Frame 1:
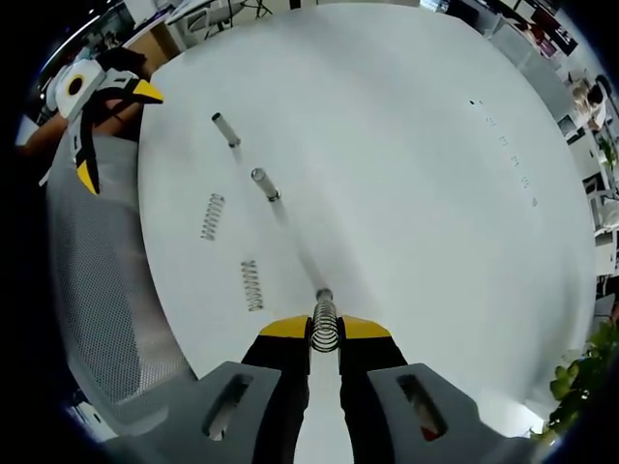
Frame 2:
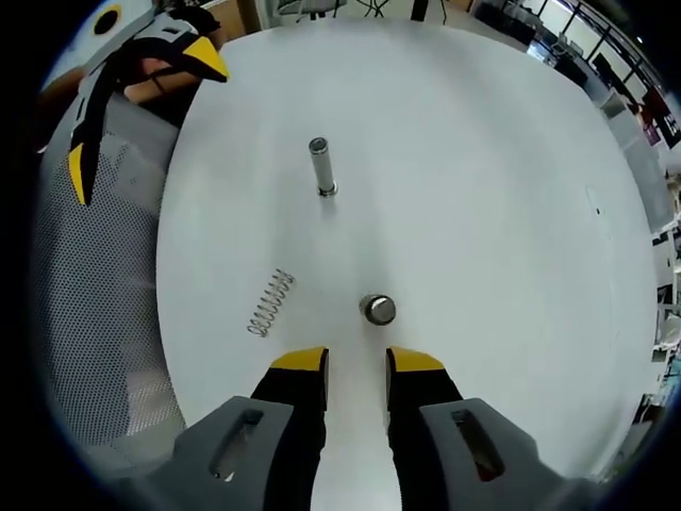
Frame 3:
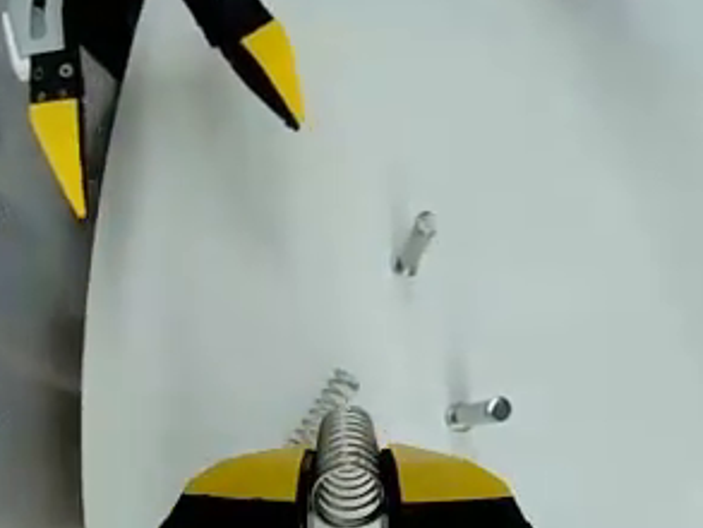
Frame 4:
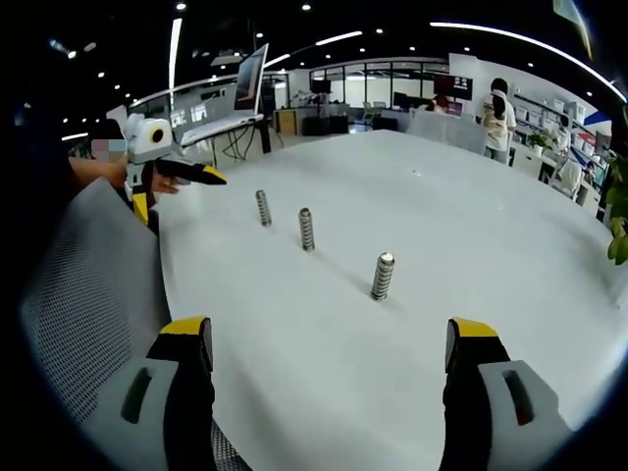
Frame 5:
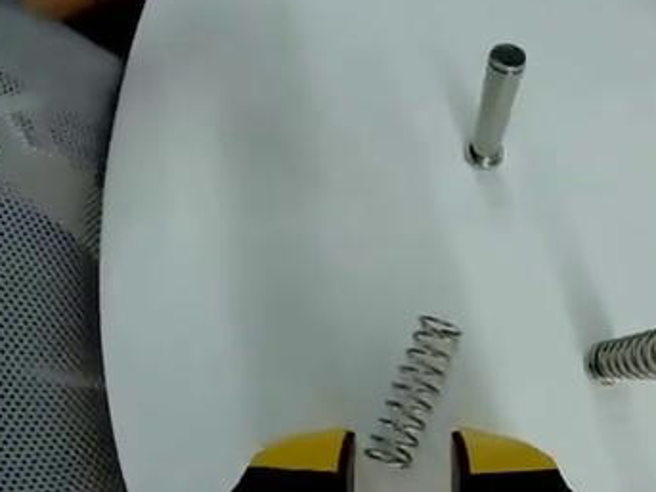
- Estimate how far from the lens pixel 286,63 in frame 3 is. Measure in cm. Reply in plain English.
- It's roughly 21.3 centimeters from the lens.
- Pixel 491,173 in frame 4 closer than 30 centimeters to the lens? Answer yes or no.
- no
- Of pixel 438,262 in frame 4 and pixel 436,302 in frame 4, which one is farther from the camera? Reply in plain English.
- Pixel 438,262 in frame 4 is farther.
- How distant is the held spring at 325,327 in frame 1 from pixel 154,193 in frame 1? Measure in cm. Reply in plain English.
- It comes to 28.9 centimeters.
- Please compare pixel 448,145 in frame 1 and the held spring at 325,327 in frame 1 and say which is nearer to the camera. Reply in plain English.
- The held spring at 325,327 in frame 1 is in front.
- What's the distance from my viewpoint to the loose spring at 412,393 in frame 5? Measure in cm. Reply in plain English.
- The camera is 13.0 centimeters from the loose spring at 412,393 in frame 5.
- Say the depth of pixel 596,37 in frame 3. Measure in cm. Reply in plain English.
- Around 38.9 centimeters.
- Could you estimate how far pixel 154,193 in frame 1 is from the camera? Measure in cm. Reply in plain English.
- The depth is 22.5 centimeters.
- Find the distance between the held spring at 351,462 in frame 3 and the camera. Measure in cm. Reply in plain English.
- The camera is 11.3 centimeters from the held spring at 351,462 in frame 3.
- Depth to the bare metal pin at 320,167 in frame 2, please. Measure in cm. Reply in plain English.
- 14.0 centimeters from the camera.
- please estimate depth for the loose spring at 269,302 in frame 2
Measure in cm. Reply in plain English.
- Estimated at 15.7 centimeters.
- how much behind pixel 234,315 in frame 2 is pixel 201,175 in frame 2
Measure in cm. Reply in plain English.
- That's about 3.0 centimeters.
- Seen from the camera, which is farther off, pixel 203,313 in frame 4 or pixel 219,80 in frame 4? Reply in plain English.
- I'd go with pixel 219,80 in frame 4.
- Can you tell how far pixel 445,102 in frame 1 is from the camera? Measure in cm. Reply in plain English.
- Maybe 24.0 centimeters.
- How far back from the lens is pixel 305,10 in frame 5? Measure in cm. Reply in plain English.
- The camera is 20.9 centimeters from pixel 305,10 in frame 5.
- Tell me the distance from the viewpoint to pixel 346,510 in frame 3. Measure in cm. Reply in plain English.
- Its depth is about 10.4 centimeters.
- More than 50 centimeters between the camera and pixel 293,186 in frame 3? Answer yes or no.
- no
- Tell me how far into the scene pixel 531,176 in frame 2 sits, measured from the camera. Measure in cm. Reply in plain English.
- Somewhere near 18.6 centimeters.
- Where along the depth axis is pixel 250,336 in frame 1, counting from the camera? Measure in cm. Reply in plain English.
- 19.2 centimeters from the camera.
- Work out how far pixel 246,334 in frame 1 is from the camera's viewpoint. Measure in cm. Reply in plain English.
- Maybe 19.2 centimeters.
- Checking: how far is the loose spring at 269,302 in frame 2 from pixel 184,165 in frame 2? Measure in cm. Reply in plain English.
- Looks like 18.5 centimeters.
